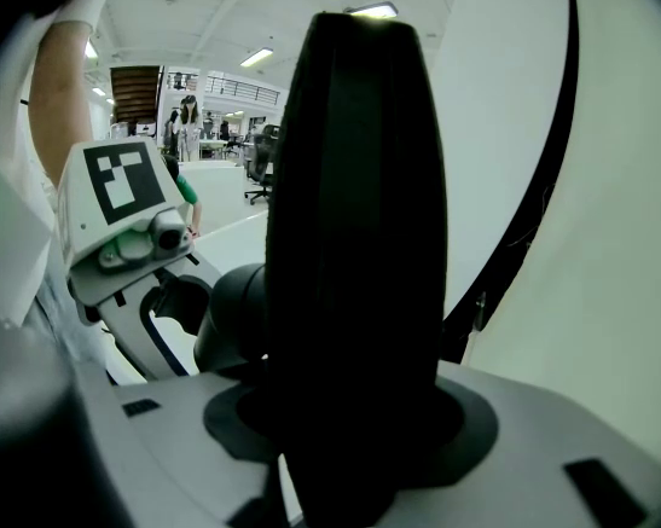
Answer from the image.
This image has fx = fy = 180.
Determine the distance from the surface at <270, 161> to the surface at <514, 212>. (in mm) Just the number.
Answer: 2747
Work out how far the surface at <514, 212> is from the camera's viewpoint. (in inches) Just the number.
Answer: 7.3
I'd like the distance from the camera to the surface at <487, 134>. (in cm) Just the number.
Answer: 17.9
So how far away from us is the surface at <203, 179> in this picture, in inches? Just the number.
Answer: 69.5
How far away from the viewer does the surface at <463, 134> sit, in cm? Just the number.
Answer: 20.6
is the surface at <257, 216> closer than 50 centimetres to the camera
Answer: No
